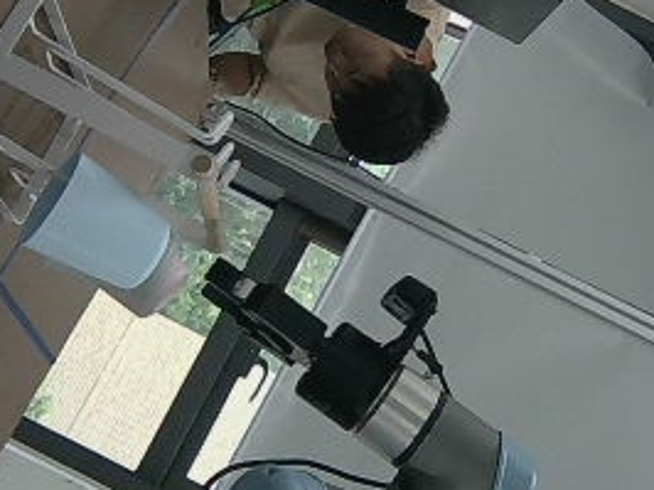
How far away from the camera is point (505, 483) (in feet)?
2.964

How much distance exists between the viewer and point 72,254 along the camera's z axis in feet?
2.575

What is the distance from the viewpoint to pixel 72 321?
4.656 feet

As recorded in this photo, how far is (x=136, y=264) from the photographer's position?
79.6 cm

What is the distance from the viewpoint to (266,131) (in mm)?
1514

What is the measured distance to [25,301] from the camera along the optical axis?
117.4 centimetres

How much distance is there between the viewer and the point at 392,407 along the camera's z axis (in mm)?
889

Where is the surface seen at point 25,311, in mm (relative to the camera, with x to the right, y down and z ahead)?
(-309, 68, 1189)

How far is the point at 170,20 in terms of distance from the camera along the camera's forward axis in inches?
46.47

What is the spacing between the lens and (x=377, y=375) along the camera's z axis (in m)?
0.895
